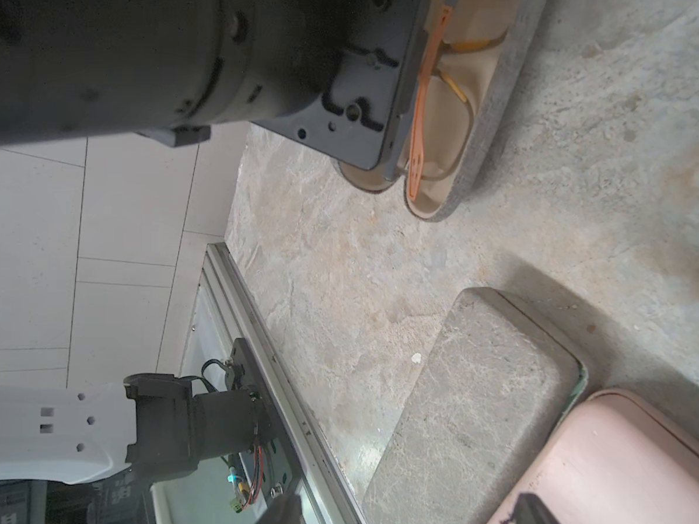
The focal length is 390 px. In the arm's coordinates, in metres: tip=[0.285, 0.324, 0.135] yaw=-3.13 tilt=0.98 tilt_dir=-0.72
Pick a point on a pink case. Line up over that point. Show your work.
Pink case: pixel (663, 517)
Going straight down, the gripper lands at: (573, 445)
Gap right in the image ≈ 0.030 m
Gap up in the image ≈ -0.015 m
Image right, in the arm's axes = (cos(yaw), sin(yaw)) = (cos(-3.13), sin(-3.13)) = (-1.000, -0.012)
Image up, in the arm's axes = (-sin(yaw), cos(yaw)) = (0.012, -1.000)
Move = gap right × image right + gap up × image up = 0.030 × (-1.000, -0.012) + (-0.015) × (0.012, -1.000) = (-0.030, 0.015) m
Target = tip + move = (0.285, 0.324) + (-0.030, 0.015) = (0.255, 0.339) m
Length of the move = √((-0.030)² + 0.015²) = 0.034 m
Lined up before the move (within 0.02 m)? 0.034 ≥ 0.02, so no
